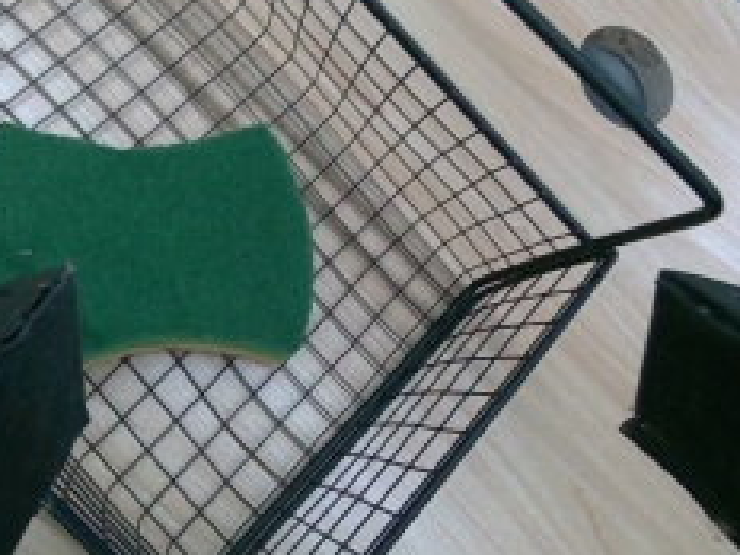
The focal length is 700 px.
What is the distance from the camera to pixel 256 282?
8.14 inches

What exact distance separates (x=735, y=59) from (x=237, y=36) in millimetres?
237

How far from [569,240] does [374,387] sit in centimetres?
10.3

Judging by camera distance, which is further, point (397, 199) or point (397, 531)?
point (397, 199)

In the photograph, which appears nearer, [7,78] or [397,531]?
[397,531]

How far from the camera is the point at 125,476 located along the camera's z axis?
0.698 ft

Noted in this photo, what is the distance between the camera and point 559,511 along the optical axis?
0.263 meters

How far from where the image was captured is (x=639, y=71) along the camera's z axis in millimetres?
320

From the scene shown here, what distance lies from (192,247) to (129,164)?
0.031 meters

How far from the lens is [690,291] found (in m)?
0.089

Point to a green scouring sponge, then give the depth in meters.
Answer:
(141, 234), 0.194 meters

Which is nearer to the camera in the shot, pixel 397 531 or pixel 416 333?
pixel 397 531

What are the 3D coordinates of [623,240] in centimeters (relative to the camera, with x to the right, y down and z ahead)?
(6.5, -1.0, 18.7)

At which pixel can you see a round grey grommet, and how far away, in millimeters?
(629,68), 319 millimeters

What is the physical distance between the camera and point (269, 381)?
0.764 ft

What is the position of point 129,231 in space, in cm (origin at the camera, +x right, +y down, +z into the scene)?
(-6.9, -1.3, 19.3)

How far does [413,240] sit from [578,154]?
3.47 inches

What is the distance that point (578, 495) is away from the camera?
0.267 meters

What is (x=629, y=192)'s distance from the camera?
303mm
